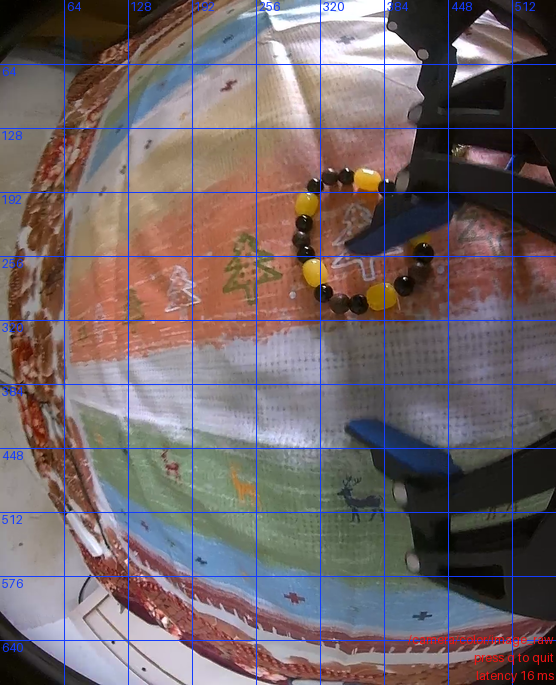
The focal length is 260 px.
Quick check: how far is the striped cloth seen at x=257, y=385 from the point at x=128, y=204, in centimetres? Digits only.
23.9
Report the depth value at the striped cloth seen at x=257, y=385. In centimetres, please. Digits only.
15.1
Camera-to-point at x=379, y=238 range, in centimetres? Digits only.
8.9
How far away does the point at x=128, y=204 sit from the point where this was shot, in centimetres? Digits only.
22.0
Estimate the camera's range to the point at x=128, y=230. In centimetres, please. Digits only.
21.8
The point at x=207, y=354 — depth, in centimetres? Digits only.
17.0
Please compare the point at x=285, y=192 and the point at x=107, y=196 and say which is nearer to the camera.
point at x=285, y=192
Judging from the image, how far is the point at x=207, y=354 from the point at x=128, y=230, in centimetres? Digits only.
16.7
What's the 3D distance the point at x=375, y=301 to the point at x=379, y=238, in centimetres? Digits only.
3.3
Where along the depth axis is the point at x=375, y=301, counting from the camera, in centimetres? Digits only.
11.3
